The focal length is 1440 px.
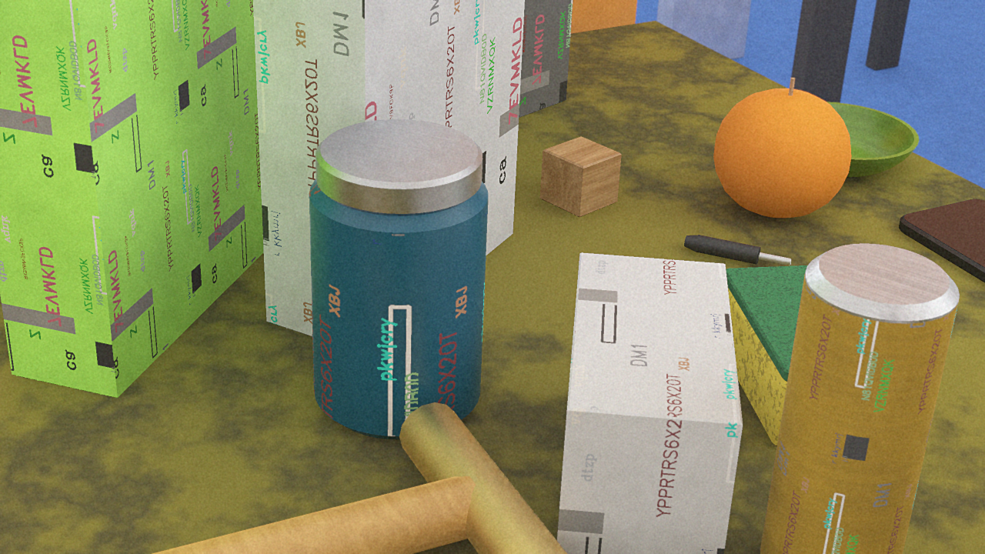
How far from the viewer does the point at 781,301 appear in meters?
0.675

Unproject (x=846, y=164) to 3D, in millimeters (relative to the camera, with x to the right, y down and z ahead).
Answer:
(202, -64, 820)

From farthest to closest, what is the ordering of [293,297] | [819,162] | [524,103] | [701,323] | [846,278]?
1. [524,103]
2. [819,162]
3. [293,297]
4. [701,323]
5. [846,278]

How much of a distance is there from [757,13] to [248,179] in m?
3.666

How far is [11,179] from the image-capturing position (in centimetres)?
61.5

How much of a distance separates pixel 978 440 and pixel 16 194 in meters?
0.441

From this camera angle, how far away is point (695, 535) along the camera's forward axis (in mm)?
548

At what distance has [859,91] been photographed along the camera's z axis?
3690 millimetres

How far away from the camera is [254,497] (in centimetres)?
59.5

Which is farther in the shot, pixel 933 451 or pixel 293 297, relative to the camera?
pixel 293 297

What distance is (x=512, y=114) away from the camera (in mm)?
773

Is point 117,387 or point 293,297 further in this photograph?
point 293,297

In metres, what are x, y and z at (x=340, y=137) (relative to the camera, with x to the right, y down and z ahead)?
(-0.065, -0.060, 0.612)

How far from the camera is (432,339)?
23.91 inches

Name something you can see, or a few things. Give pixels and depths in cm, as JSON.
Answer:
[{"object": "block", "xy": [580, 176], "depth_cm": 82.6}, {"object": "jar", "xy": [397, 272], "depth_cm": 58.8}]

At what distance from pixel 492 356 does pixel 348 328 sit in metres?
0.112

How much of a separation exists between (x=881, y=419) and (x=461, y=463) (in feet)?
0.554

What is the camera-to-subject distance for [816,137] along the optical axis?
2.639ft
